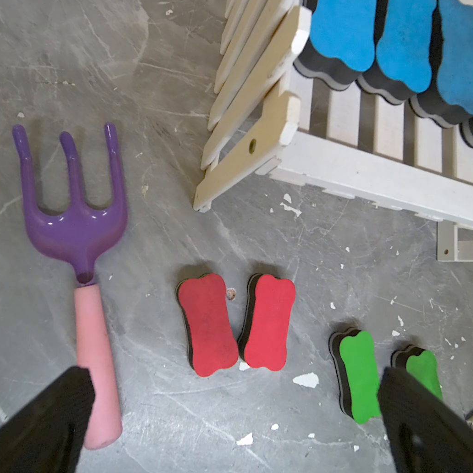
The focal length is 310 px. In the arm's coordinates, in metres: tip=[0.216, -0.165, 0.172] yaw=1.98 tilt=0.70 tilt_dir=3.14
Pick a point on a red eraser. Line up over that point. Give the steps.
Red eraser: at (199, 293)
Spot straight below the gripper: (166, 311)
Error right in the image ≈ 0.023 m
Error up in the image ≈ 0.014 m
Image right, in the arm's axes = (cos(yaw), sin(yaw)) = (cos(1.98), sin(1.98)) = (-0.398, 0.917)
Image up, in the arm's axes = (-sin(yaw), cos(yaw)) = (-0.917, -0.398)
Move = error right × image right + error up × image up = 0.023 × (-0.398, 0.917) + 0.014 × (-0.917, -0.398) = (-0.022, 0.016) m
New position = tip + move = (0.216, -0.165) + (-0.022, 0.016) = (0.194, -0.149) m
Distance to move = √((-0.022)² + 0.016²) = 0.027 m
Lined up to begin with (within 0.02 m)? 0.027 ≥ 0.02, so no
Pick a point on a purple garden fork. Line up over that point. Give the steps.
Purple garden fork: at (74, 236)
Spot straight below the gripper: (166, 311)
Error right in the image ≈ -0.071 m
Error up in the image ≈ 0.056 m
Image right, in the arm's axes = (cos(yaw), sin(yaw)) = (cos(1.98), sin(1.98)) = (-0.398, 0.917)
Image up, in the arm's axes = (-sin(yaw), cos(yaw)) = (-0.917, -0.398)
Move = error right × image right + error up × image up = -0.071 × (-0.398, 0.917) + 0.056 × (-0.917, -0.398) = (-0.023, -0.087) m
New position = tip + move = (0.216, -0.165) + (-0.023, -0.087) = (0.193, -0.252) m
Distance to move = √((-0.023)² + (-0.087)²) = 0.090 m
Lined up to begin with (within 0.02 m)? 0.090 ≥ 0.02, so no
